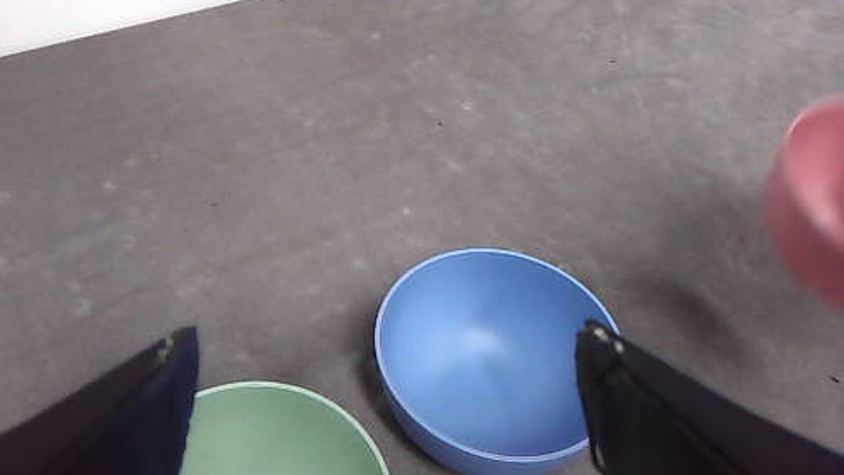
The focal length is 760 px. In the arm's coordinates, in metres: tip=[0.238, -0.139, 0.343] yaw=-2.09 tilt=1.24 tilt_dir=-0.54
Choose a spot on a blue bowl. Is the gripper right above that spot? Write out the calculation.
Blue bowl: at (480, 327)
Spot straight below the gripper: below the image
Offset right in the image ≈ 0.079 m
Offset up in the image ≈ 0.261 m
Image right, in the arm's axes = (cos(yaw), sin(yaw)) = (cos(-2.09), sin(-2.09)) = (-0.496, -0.868)
Image up, in the arm's axes = (-sin(yaw), cos(yaw)) = (0.868, -0.496)
Move = offset right × image right + offset up × image up = 0.079 × (-0.496, -0.868) + 0.261 × (0.868, -0.496) = (0.187, -0.198) m
New position = tip + move = (0.238, -0.139) + (0.187, -0.198) = (0.425, -0.337) m
Distance to move = √(0.187² + (-0.198)²) = 0.272 m
Lined up (within 0.02 m)? 0.272 ≥ 0.02, so no
